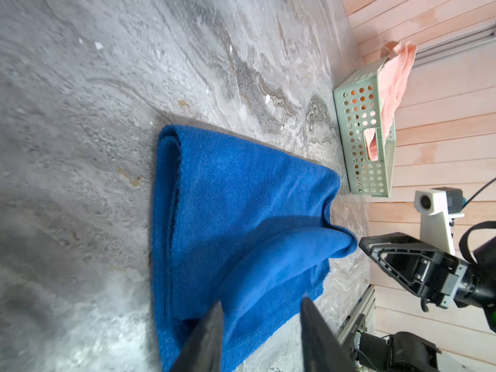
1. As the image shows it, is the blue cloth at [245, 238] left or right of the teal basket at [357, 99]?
Left.
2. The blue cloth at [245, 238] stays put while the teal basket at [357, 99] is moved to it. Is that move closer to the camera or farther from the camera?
Closer.
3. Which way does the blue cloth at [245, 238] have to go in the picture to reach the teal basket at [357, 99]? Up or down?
Up.
